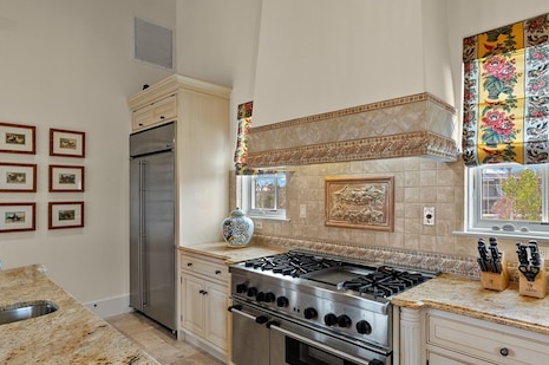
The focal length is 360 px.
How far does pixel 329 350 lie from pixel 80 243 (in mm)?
3030

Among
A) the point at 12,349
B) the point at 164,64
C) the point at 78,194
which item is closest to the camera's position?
the point at 12,349

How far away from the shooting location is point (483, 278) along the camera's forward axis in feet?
6.29

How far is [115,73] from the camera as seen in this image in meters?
4.08

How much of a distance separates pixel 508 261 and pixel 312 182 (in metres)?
1.49

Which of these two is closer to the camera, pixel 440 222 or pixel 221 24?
pixel 440 222

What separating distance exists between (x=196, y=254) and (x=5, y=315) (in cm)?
167

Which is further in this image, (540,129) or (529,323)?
(540,129)

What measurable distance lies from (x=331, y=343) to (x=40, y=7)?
410 cm

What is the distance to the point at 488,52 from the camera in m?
2.17

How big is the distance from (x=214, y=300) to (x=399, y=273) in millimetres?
1521

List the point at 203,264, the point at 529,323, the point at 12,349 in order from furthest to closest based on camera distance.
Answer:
1. the point at 203,264
2. the point at 529,323
3. the point at 12,349

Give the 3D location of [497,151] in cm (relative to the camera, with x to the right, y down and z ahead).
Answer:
(129, -17, 208)

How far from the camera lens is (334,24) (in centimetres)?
233

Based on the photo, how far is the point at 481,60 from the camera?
220cm

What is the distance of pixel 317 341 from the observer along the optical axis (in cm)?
204

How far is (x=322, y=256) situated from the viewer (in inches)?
110

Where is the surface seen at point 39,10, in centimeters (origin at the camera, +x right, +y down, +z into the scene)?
(-236, -172, 360)

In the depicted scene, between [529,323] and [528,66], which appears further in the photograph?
[528,66]

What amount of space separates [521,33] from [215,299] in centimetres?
276

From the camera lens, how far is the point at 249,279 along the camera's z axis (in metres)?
2.48

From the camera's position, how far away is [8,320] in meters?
1.56

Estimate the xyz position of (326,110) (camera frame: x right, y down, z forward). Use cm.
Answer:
(34, -47, 237)
